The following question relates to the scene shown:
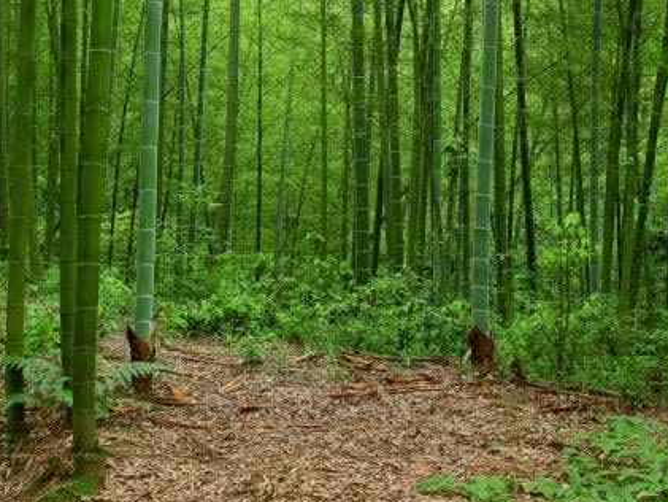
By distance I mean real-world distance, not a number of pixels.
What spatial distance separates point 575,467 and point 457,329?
286 cm

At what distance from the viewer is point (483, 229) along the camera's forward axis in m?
5.25

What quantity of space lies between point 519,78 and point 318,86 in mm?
7292

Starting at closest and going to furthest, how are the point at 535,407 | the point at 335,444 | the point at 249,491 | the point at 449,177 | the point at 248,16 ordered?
the point at 249,491 → the point at 335,444 → the point at 535,407 → the point at 449,177 → the point at 248,16

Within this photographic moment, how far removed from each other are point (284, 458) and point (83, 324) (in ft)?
3.69

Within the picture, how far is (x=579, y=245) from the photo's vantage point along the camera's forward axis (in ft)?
18.5

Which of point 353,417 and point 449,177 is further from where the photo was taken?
point 449,177

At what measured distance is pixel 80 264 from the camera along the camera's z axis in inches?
110

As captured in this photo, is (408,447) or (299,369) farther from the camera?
(299,369)

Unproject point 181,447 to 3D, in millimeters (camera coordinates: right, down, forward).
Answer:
(-691, 888, 3550)

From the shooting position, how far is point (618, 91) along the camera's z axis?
6078 millimetres

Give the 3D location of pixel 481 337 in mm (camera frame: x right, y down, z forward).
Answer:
(991, 581, 5404)

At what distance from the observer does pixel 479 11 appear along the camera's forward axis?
759 centimetres

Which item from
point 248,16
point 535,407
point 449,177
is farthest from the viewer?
point 248,16

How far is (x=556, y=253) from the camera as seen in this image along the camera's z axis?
5.41 m

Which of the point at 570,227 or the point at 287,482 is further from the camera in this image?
the point at 570,227

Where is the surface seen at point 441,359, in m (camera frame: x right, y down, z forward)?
(0.79, 0.80, 5.86)

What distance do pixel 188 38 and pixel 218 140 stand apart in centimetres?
256

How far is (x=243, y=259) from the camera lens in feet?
30.1

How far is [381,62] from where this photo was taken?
7.33 m

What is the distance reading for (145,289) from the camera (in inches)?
163

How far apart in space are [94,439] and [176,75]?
10.9m

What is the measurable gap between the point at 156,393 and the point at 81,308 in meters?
1.53
